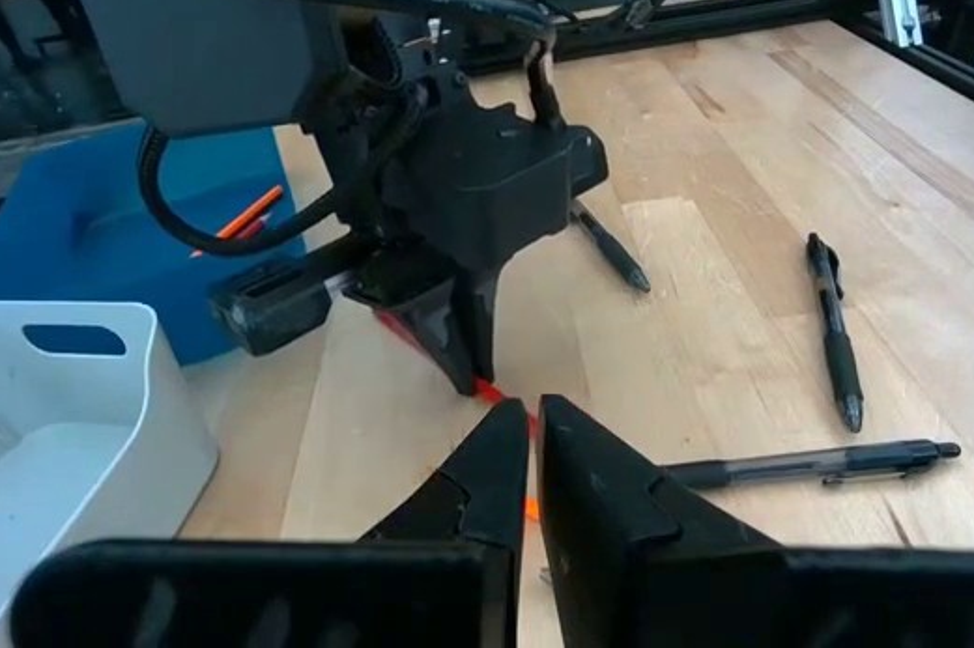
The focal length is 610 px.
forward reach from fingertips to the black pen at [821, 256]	22.2 cm.
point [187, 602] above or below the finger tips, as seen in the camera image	Below.
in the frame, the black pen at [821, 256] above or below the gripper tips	Above.
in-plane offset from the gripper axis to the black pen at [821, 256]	Right by 17.6 cm, then down by 2.5 cm.
